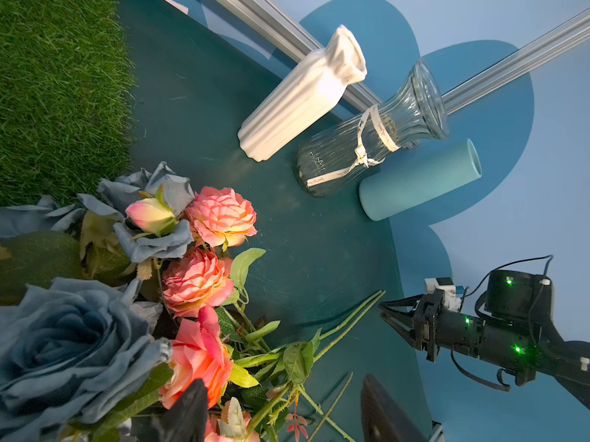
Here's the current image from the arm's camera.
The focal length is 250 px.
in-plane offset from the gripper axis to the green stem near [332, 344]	right 3.0 inches, down 8.9 inches
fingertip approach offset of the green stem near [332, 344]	8.6 inches
